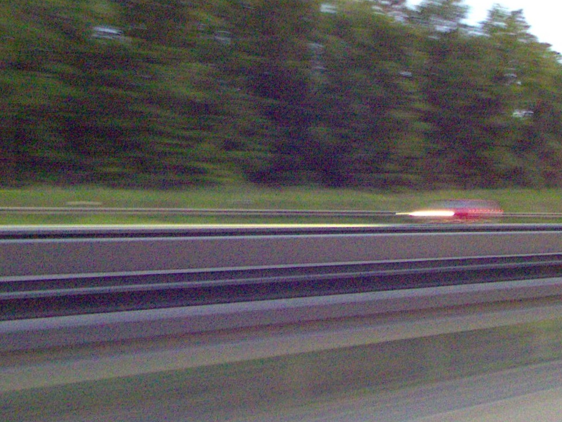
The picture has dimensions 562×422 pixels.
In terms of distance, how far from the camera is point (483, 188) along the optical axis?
47.0 metres

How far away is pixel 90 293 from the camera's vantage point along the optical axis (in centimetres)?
492

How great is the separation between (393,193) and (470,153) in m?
11.7

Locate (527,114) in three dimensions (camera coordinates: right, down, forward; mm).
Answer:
(22028, -8300, 50172)

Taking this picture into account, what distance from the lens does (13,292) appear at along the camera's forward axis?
15.5ft

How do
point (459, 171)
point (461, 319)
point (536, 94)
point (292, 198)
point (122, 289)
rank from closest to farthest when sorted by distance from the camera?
point (461, 319)
point (122, 289)
point (292, 198)
point (536, 94)
point (459, 171)

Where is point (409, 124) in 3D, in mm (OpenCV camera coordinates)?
(9678, -6184, 42662)

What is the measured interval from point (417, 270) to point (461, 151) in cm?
4476

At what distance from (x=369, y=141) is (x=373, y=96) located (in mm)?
3567

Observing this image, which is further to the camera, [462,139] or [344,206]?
[462,139]

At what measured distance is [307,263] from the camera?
4.03 metres

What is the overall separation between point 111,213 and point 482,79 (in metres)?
31.9

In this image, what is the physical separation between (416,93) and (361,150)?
627 cm

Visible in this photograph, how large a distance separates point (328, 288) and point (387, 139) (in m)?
48.8

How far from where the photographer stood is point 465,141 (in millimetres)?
48913

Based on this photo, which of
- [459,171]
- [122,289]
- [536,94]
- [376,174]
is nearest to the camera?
[122,289]

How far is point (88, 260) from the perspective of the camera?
3379 mm

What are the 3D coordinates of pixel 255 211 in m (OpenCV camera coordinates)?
(-1.36, 0.06, 32.62)

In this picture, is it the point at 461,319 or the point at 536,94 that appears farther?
the point at 536,94

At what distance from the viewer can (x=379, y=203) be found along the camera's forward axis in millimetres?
37932

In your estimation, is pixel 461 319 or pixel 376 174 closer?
pixel 461 319

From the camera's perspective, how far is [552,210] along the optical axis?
4490 centimetres

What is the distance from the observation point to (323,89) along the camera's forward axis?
46378 mm
